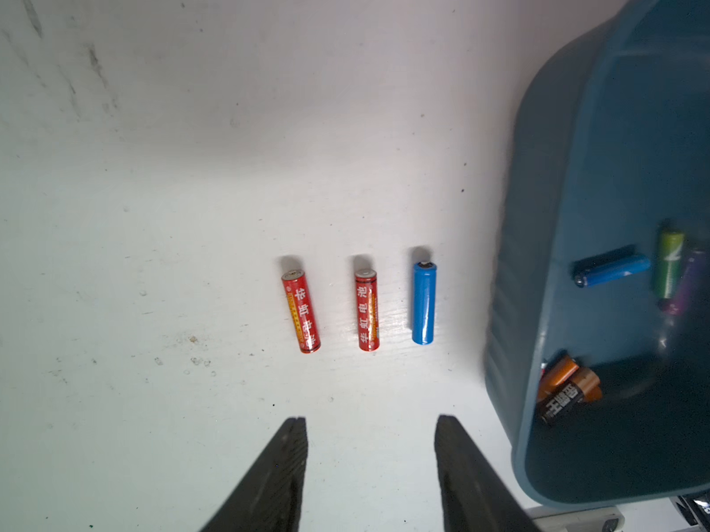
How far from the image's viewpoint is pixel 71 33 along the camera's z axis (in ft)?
0.45

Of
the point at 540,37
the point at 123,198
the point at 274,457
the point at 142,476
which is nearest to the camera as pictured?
the point at 274,457

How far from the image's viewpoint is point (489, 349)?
0.19 m

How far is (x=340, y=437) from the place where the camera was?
226mm

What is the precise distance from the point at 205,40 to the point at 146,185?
7.3cm

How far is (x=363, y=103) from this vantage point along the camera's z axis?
0.486ft

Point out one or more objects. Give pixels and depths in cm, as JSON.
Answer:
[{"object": "table", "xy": [136, 230], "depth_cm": 16.8}]

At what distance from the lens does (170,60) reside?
0.466ft

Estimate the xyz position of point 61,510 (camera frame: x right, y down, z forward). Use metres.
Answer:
(-0.216, 0.170, 0.238)

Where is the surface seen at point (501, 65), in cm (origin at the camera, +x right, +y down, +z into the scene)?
(7.3, -9.4, 14.3)

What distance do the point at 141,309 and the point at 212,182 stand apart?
0.09 meters

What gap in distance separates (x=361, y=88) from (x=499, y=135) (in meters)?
0.08

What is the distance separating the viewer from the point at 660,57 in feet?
0.47

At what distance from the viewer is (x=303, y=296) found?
0.17 meters

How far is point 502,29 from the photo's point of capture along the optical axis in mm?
138

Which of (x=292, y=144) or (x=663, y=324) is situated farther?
(x=663, y=324)

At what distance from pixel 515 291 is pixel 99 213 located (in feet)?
0.72

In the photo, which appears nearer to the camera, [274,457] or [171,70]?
[274,457]
